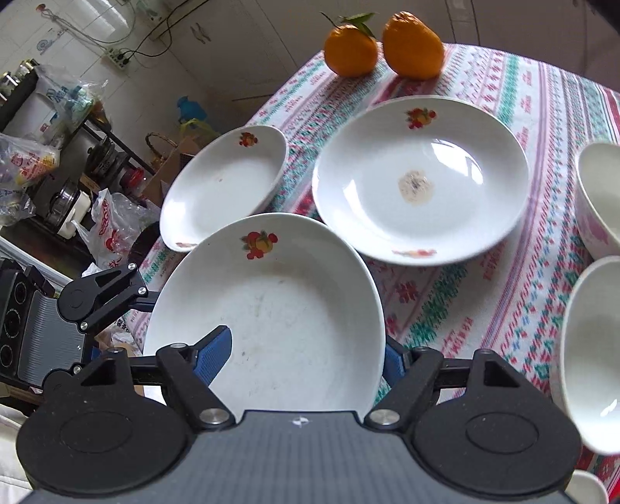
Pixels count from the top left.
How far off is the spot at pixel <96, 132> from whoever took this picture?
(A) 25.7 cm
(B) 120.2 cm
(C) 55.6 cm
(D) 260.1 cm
B
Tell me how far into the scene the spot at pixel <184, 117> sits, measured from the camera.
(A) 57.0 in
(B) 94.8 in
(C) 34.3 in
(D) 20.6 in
A
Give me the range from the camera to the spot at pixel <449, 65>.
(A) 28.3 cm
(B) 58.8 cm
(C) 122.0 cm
A
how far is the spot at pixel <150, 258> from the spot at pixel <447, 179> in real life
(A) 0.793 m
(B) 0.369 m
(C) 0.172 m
B
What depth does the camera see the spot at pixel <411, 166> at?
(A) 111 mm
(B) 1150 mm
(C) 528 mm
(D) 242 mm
D
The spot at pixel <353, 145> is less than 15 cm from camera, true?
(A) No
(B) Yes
A
